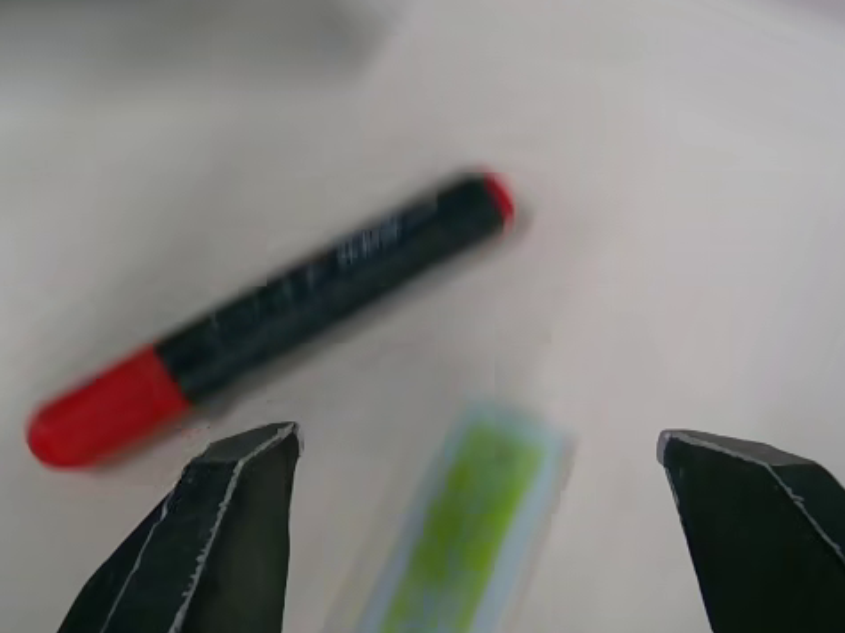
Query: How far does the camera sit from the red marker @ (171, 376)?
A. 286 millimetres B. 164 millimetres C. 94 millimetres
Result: B. 164 millimetres
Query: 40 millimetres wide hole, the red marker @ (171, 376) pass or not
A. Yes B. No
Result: A. Yes
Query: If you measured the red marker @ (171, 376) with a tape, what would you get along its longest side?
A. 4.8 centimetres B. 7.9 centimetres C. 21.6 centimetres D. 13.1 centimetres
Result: D. 13.1 centimetres
